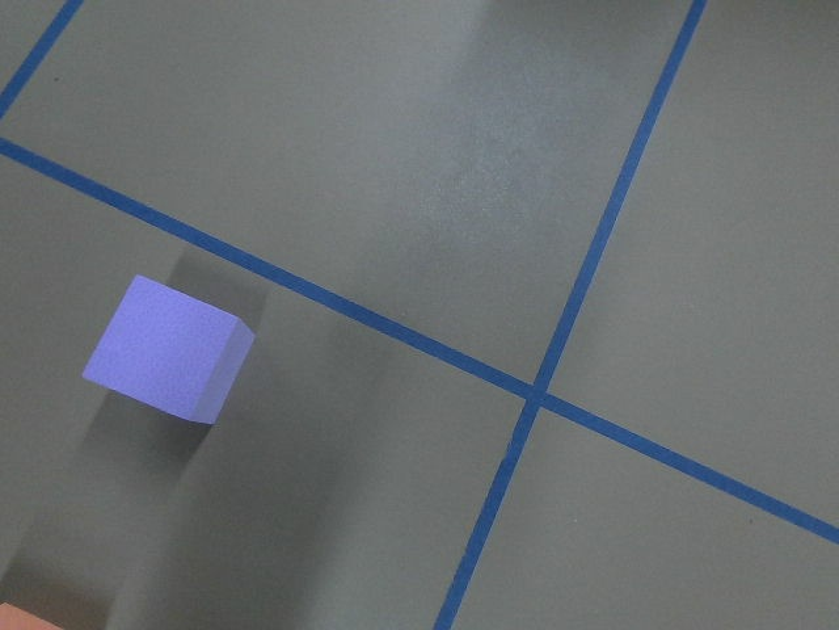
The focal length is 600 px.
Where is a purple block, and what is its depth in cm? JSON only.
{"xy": [171, 351], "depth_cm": 32.2}
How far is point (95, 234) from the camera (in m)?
0.388
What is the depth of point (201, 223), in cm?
39.7
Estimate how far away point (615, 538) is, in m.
0.387
